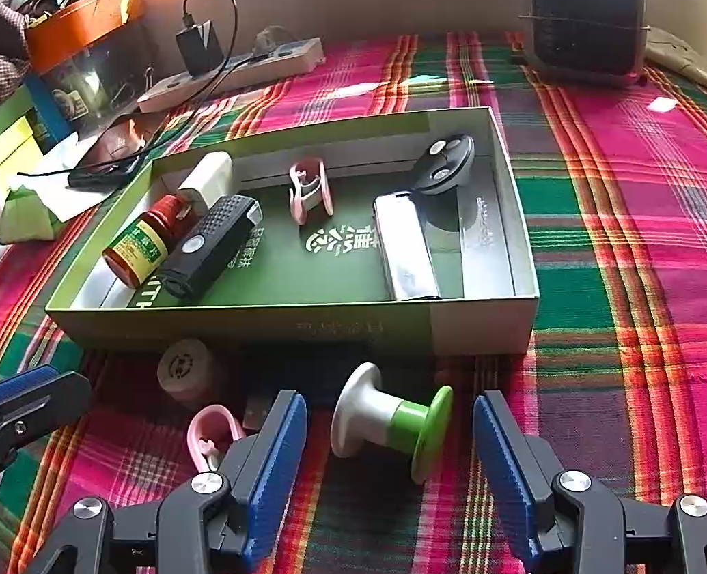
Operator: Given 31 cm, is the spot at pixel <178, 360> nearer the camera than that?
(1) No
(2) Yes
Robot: 2
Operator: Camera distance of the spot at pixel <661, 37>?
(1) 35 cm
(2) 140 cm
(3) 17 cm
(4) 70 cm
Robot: 1
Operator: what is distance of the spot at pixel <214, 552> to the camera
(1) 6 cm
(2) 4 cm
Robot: 1
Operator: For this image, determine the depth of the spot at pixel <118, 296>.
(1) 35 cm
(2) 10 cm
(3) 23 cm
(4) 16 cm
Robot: 3
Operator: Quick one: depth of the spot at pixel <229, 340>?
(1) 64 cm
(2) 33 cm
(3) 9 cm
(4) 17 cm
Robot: 4
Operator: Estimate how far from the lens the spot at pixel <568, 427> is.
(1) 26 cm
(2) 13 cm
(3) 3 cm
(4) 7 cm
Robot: 2
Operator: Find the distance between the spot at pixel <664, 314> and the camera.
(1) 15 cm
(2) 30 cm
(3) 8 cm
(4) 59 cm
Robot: 1
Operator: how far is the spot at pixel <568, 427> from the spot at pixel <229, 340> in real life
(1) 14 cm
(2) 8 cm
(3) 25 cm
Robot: 1
